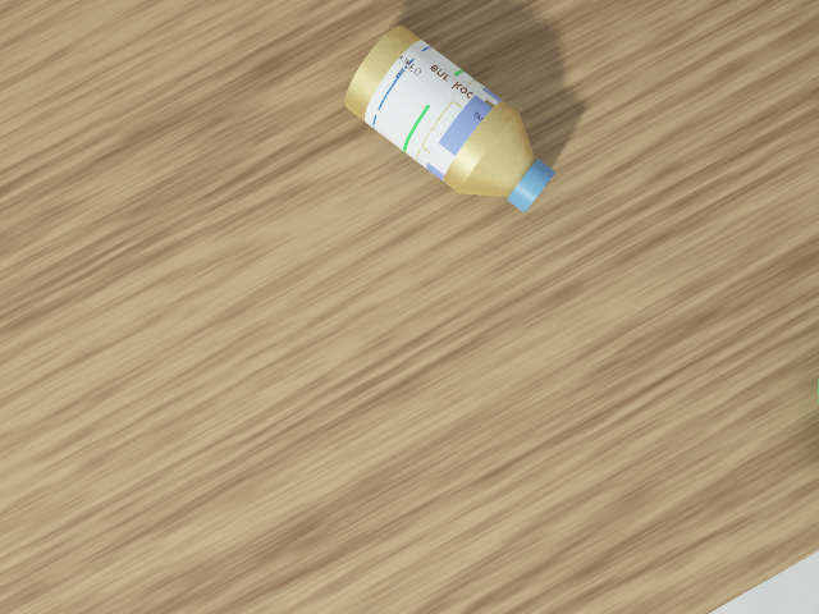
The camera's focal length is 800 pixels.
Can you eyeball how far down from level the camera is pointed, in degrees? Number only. 85
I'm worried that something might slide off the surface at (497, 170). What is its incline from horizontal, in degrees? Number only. 43
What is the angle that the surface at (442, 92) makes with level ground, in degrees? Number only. 7
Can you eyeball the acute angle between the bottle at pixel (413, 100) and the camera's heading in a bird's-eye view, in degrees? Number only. 52
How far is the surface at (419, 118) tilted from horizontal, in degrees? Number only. 31
